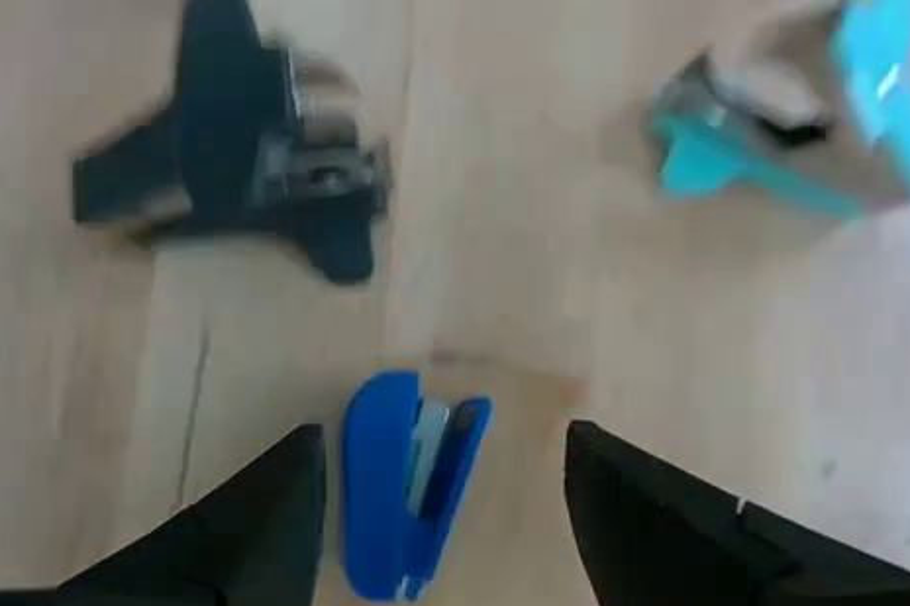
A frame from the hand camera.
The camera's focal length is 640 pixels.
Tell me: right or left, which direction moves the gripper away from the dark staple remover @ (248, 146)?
right

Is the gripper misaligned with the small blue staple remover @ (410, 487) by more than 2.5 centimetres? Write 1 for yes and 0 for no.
0

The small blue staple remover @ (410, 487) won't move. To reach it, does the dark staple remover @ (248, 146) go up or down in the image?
down

